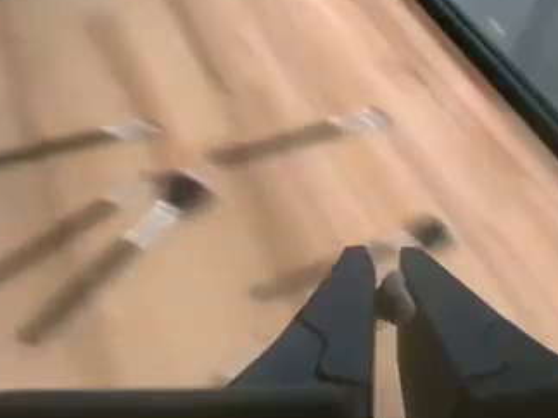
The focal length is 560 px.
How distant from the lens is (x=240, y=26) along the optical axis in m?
0.520

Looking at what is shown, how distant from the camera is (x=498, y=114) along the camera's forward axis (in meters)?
0.488

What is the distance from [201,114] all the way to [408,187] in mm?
174

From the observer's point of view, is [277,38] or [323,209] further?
[277,38]

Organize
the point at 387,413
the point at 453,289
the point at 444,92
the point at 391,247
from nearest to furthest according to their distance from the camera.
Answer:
1. the point at 453,289
2. the point at 387,413
3. the point at 391,247
4. the point at 444,92

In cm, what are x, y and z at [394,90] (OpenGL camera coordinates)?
(10.5, 10.6, -49.2)

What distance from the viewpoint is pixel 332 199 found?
16.47 inches

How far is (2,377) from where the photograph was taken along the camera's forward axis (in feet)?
1.077

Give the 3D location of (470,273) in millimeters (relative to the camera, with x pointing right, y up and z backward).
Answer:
(138, -46, -394)

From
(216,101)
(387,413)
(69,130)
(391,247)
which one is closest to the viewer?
(387,413)

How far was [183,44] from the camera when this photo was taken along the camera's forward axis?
497 mm

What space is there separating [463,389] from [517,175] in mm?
430

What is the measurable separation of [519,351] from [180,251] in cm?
33.0

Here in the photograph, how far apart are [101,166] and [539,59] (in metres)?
1.848

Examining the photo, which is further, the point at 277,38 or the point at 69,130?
the point at 277,38

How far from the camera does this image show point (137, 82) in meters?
0.465

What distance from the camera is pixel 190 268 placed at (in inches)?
14.78

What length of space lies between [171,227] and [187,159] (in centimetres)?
6.0

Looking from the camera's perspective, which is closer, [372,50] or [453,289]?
[453,289]

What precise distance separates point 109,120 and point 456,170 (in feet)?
0.911

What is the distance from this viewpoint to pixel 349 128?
46.0 centimetres

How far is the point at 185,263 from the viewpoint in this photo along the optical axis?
37.8 cm

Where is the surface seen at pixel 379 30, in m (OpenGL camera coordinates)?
(0.100, 0.177, -0.539)
